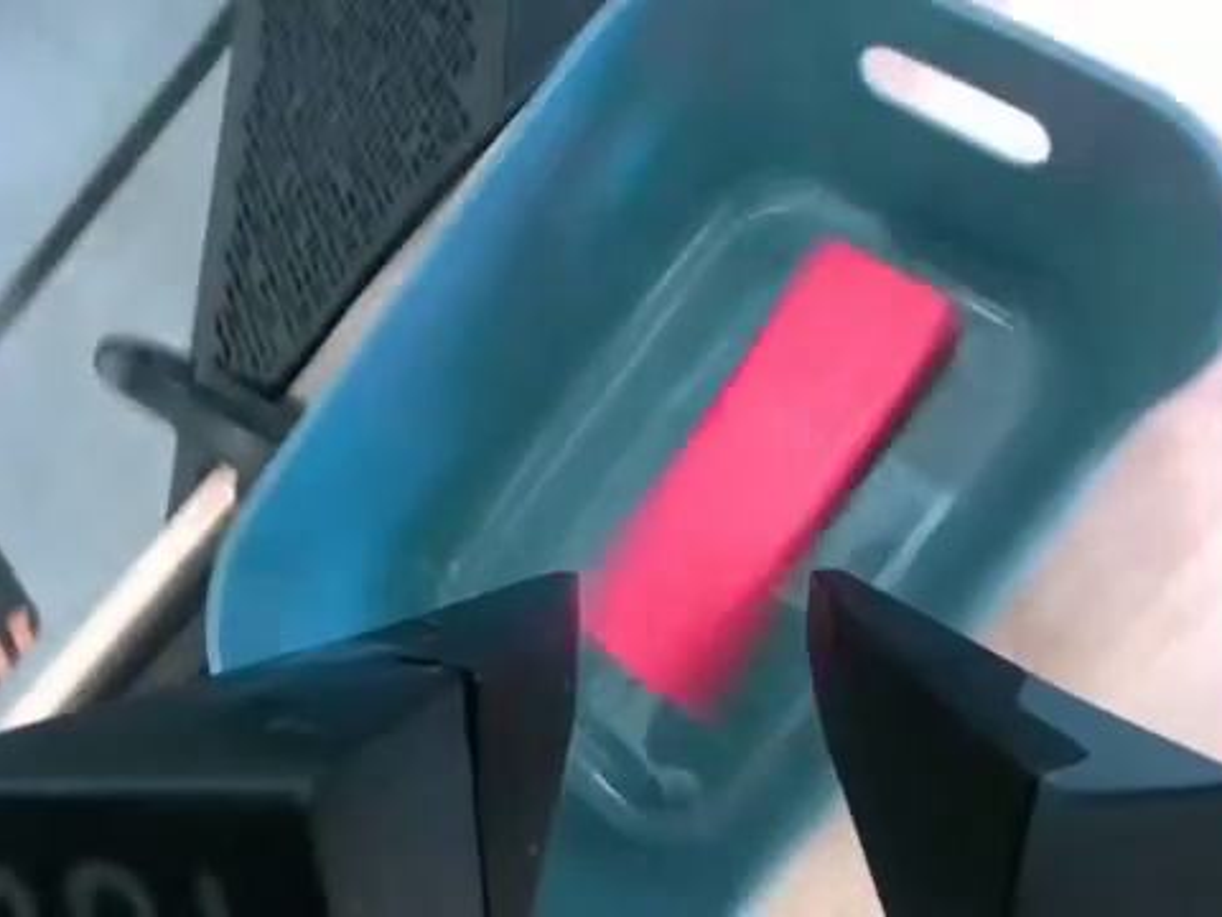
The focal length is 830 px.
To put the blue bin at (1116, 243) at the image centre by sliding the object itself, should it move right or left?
Left.
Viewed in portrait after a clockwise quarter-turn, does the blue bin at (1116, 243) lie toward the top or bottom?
Bottom.
